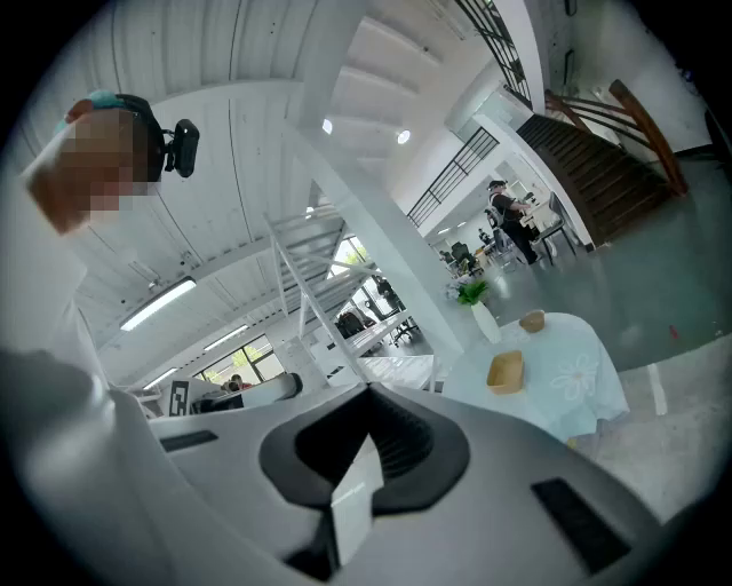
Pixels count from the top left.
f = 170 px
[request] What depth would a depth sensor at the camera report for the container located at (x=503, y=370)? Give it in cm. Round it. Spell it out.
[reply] forty-nine centimetres
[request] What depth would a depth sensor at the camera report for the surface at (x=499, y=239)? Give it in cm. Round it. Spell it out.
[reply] two hundred forty-four centimetres
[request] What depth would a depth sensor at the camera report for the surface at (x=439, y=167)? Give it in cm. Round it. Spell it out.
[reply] four hundred sixty-eight centimetres
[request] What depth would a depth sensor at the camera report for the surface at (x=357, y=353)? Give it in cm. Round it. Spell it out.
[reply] eighty-eight centimetres
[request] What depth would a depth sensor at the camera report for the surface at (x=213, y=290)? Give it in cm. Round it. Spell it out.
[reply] two hundred twenty-nine centimetres
